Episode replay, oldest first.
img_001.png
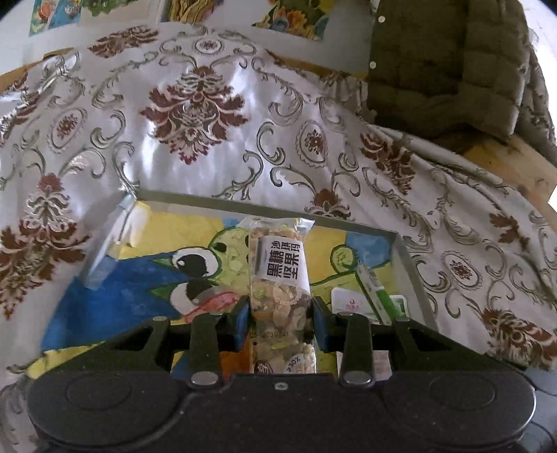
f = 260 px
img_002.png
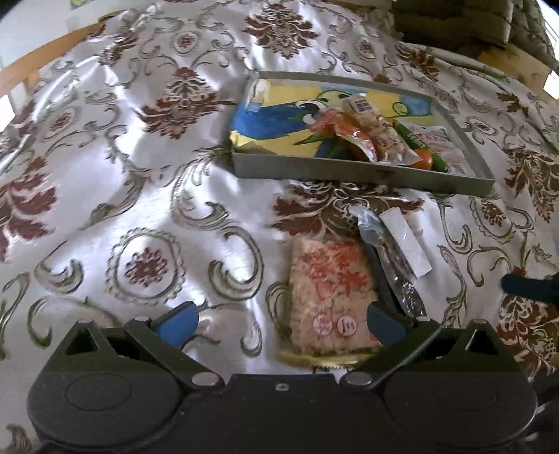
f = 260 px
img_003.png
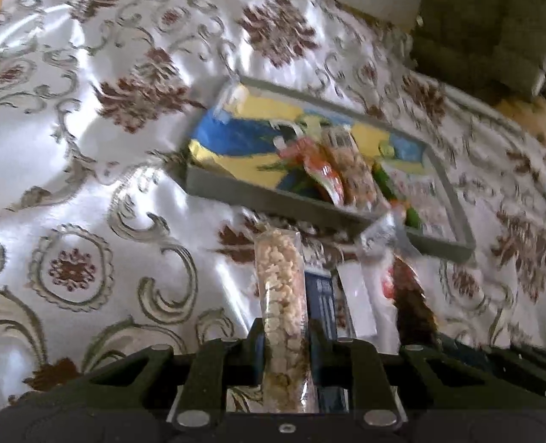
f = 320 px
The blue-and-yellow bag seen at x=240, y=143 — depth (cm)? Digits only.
39.5
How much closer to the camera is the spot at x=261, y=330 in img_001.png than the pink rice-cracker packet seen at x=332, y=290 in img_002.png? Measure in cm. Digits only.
6.0
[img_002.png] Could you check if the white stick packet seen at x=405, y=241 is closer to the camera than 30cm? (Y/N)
Y
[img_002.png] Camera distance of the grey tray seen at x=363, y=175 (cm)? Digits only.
28.1
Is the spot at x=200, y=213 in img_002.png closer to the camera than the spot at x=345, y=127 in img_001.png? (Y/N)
Y
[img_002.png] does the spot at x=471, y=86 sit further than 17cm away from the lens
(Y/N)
Y
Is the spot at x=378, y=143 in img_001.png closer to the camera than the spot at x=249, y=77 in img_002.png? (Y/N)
N
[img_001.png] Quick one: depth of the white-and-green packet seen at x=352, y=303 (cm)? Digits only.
27.3
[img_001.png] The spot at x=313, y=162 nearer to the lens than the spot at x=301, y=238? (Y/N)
N
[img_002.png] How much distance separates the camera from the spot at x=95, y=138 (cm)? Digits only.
24.0
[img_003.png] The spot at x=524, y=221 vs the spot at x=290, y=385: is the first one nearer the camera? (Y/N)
N
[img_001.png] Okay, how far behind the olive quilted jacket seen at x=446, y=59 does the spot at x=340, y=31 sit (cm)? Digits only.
27.8
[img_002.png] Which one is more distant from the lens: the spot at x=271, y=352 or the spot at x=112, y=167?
spot at x=112, y=167
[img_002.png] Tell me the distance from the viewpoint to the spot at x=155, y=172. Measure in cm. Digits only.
24.8
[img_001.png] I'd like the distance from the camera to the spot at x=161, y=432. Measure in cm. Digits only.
3.8
